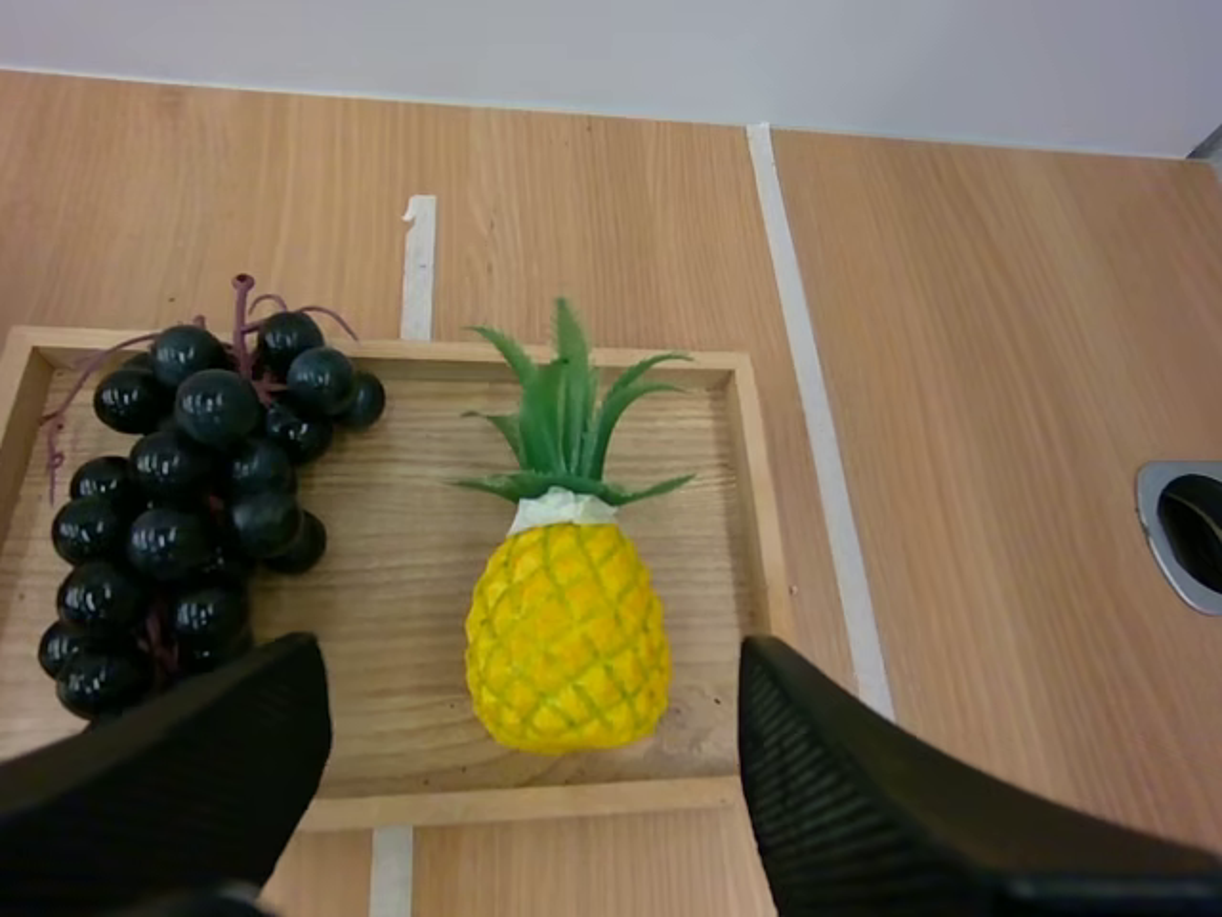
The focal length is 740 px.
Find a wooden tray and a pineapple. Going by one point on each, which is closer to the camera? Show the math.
Wooden tray: pixel (384, 600), depth ≈ 24.3 cm
Pineapple: pixel (566, 639), depth ≈ 19.0 cm
Depths: 19.0 < 24.3
Answer: pineapple
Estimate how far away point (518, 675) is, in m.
0.189
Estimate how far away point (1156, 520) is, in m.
0.310
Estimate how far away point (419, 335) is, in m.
0.296
